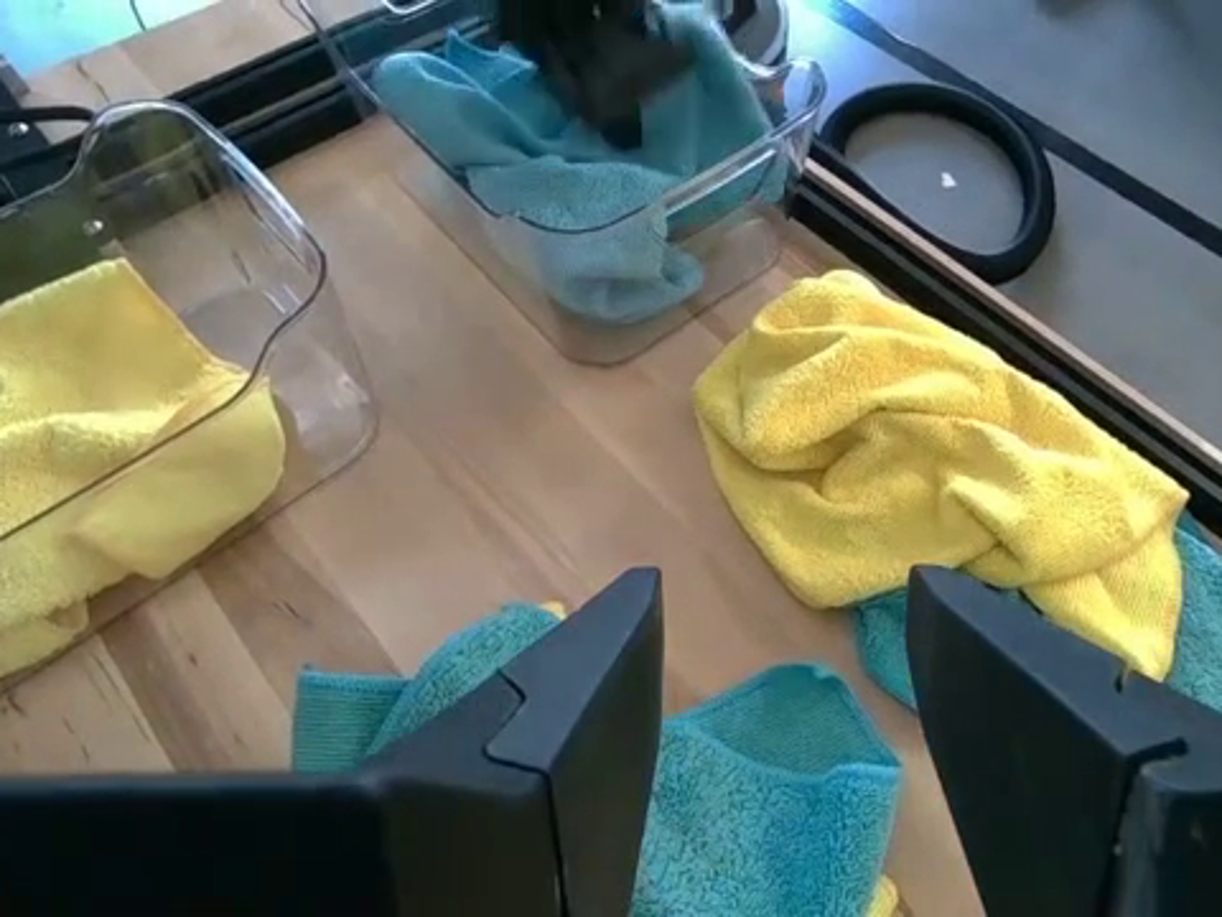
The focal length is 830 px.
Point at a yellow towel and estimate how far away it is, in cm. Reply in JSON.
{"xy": [897, 457], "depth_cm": 36.5}
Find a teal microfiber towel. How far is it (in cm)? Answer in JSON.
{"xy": [467, 98], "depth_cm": 39.7}
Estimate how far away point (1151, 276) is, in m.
1.64
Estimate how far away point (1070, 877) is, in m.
0.07
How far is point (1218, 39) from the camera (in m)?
2.07
